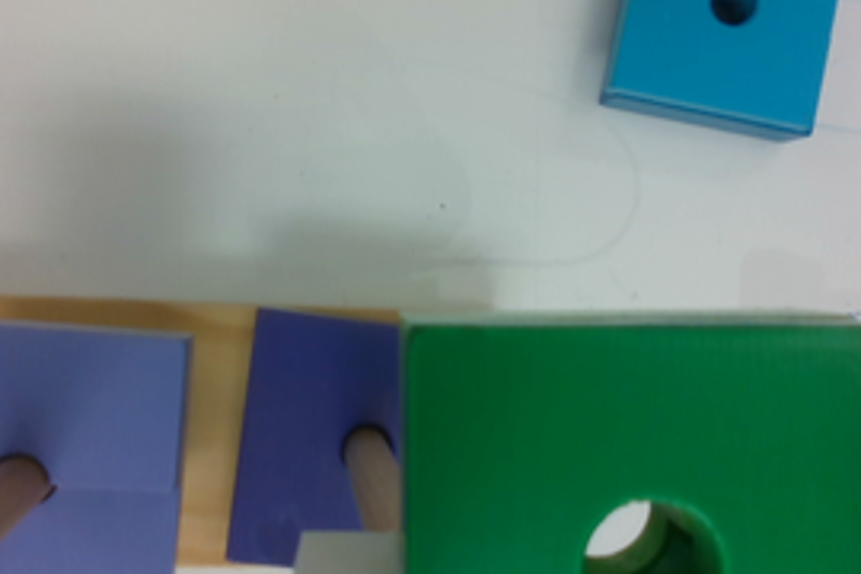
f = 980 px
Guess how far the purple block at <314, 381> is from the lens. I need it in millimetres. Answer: 298 millimetres.
